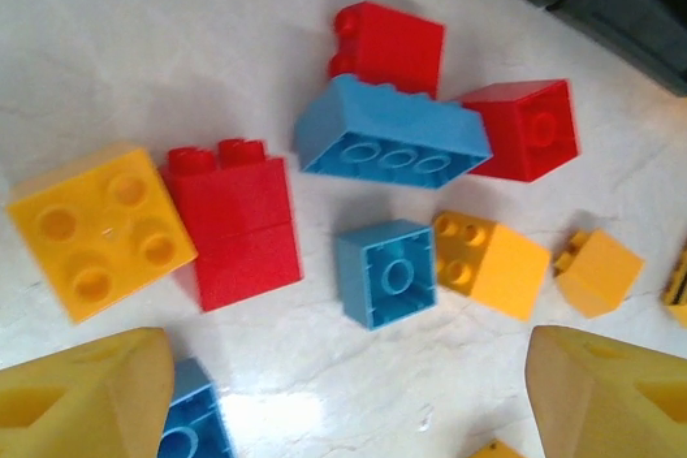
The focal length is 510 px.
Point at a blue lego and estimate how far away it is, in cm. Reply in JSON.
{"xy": [361, 130], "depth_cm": 15.8}
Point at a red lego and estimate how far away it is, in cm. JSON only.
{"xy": [387, 46], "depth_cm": 18.4}
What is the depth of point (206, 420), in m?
0.157
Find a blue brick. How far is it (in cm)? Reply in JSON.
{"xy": [197, 445], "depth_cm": 15.7}
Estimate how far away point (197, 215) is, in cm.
13.7
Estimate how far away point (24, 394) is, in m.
0.070
